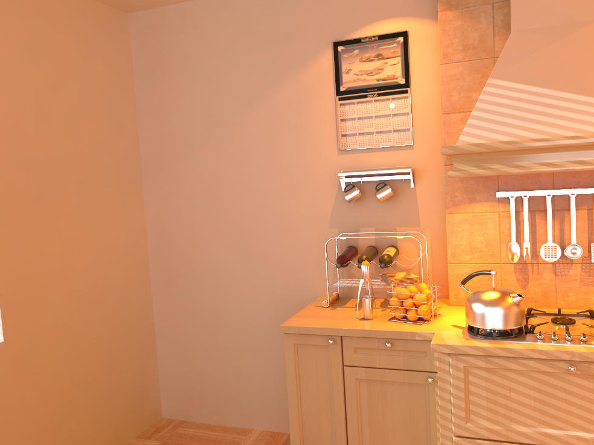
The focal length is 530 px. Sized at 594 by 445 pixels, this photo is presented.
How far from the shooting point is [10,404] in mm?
2562

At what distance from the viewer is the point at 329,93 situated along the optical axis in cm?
302

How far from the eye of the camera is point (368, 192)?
299 centimetres

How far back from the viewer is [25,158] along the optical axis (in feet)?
8.77

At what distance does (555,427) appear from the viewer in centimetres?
207

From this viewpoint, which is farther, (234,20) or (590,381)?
(234,20)

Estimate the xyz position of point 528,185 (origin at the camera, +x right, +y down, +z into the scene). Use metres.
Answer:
(1.11, -0.18, 2.56)

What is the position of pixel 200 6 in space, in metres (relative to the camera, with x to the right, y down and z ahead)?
(-0.59, -1.32, 3.25)

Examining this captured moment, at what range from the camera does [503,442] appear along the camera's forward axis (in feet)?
7.03

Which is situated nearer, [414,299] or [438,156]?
[414,299]

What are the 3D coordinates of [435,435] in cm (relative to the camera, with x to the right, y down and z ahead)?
(62, 95, 239)

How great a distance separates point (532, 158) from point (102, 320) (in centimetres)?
247

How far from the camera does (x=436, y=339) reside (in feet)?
7.31

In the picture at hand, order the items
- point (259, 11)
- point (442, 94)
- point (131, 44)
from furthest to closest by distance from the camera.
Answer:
point (131, 44) > point (259, 11) > point (442, 94)

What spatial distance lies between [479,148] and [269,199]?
1435mm

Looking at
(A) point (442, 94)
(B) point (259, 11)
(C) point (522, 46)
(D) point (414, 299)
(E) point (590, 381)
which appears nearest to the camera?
(E) point (590, 381)

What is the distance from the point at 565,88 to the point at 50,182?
2.48 meters

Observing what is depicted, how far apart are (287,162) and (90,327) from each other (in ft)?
4.85

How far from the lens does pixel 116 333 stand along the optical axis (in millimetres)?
3260

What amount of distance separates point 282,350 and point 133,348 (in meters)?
0.96

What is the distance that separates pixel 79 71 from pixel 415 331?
230 cm

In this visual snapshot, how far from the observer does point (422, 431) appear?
2.42 meters

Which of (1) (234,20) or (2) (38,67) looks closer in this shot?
(2) (38,67)
